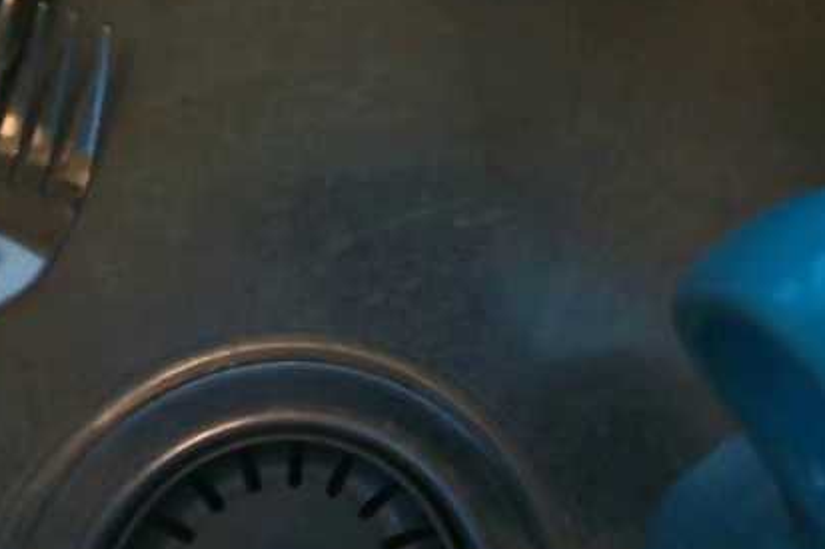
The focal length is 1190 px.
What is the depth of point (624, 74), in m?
0.269
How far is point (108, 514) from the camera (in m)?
0.245
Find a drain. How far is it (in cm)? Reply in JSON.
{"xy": [302, 522], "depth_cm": 24.9}
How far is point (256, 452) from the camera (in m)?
0.249
